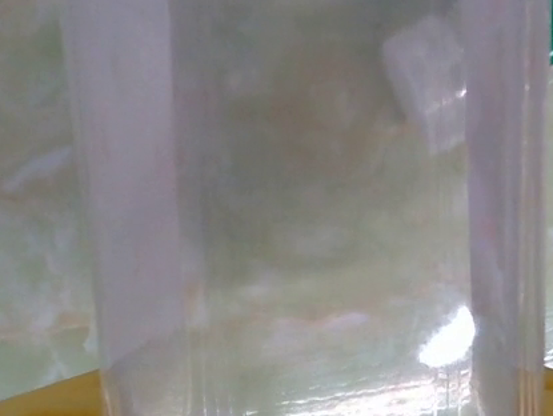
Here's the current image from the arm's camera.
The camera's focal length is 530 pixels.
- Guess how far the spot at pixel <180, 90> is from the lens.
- It's about 19.1 centimeters away.
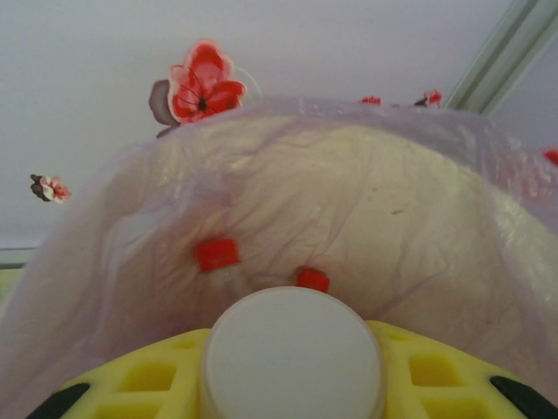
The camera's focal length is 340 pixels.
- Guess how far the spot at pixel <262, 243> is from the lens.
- It's about 27.7 centimeters away.
